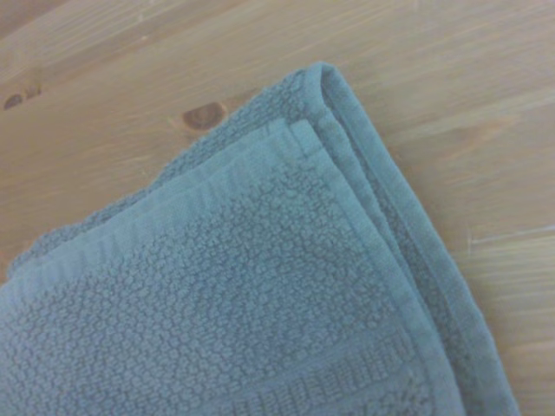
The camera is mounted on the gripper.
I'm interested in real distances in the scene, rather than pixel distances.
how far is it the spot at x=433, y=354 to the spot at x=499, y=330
24 millimeters
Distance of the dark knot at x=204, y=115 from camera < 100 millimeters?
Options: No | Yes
No
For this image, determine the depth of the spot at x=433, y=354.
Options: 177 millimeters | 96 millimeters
177 millimeters
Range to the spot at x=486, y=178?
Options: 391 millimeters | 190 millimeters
190 millimeters
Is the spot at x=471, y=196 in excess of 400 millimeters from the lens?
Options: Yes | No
No
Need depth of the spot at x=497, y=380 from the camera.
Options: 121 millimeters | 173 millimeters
173 millimeters
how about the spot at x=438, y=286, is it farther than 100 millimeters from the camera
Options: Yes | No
Yes
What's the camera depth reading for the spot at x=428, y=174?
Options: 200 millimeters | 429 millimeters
200 millimeters
